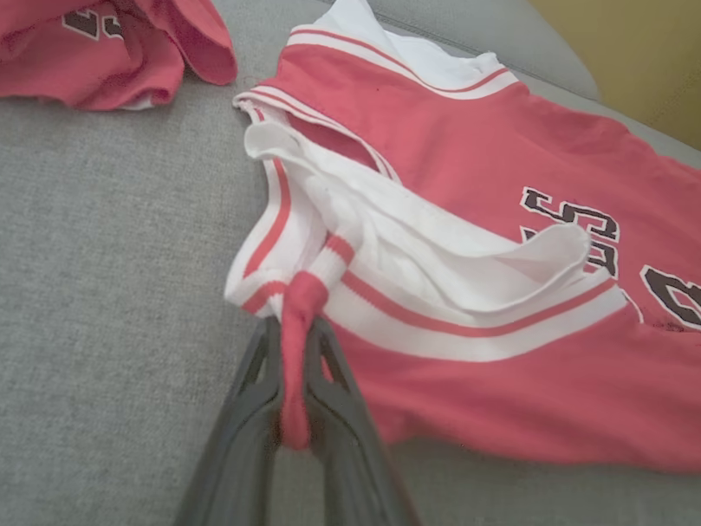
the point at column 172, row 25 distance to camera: 18.4 centimeters
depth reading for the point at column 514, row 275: 16.4 centimeters
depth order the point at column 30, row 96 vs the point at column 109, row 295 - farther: the point at column 30, row 96
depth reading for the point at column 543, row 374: 15.3 centimeters
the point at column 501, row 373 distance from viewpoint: 14.5 centimeters
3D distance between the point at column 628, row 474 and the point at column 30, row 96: 28.4 centimeters
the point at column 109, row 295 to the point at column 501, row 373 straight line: 13.0 centimeters
